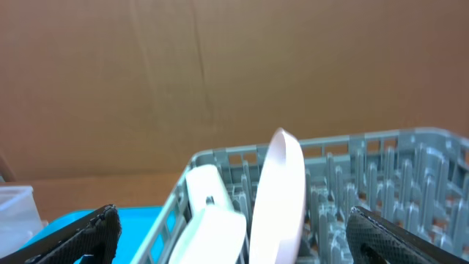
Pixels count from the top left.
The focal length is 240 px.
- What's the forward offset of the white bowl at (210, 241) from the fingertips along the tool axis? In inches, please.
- Roughly 4.3 inches ahead of the tips.
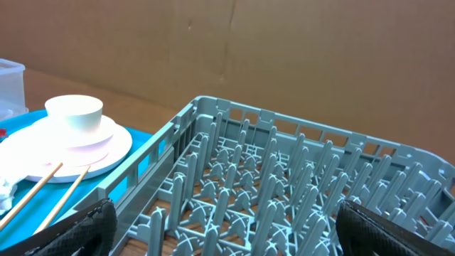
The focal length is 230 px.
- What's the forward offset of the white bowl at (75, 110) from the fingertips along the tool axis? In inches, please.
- Roughly 9.7 inches ahead of the tips.
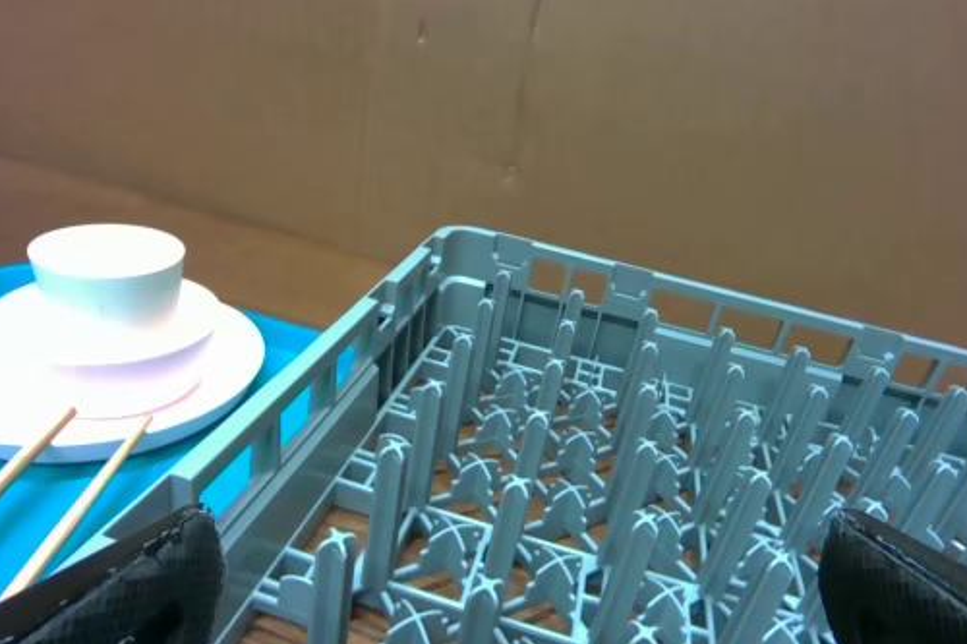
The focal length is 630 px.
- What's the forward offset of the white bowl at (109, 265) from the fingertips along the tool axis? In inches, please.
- Roughly 9.7 inches ahead of the tips.
